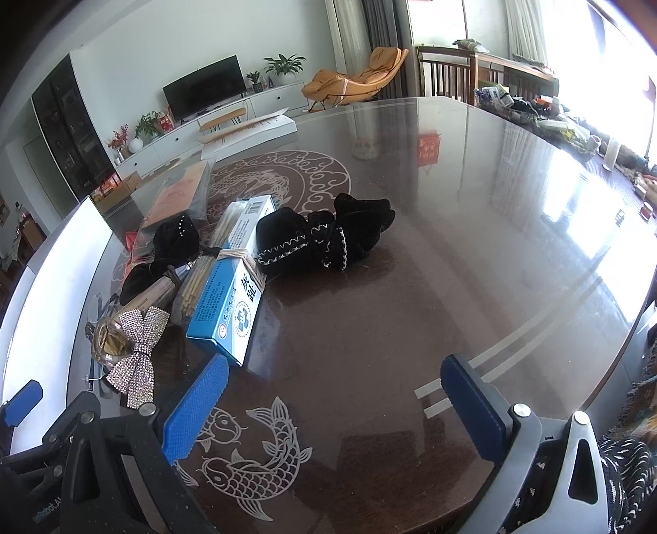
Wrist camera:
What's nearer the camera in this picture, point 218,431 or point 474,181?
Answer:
point 218,431
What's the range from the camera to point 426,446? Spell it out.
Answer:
eleven centimetres
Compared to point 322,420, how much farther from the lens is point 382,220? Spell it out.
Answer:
five centimetres
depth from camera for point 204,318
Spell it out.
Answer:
fourteen centimetres
